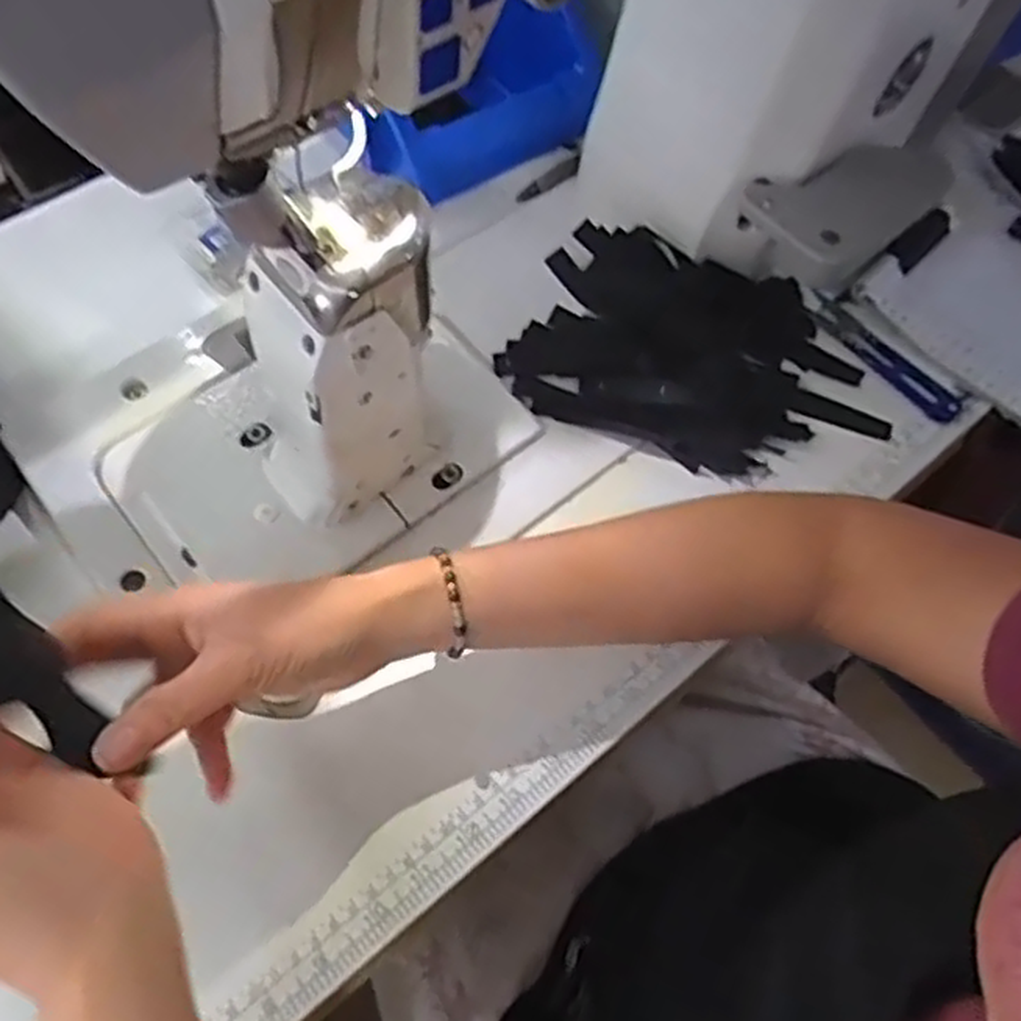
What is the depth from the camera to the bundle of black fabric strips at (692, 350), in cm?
52.3
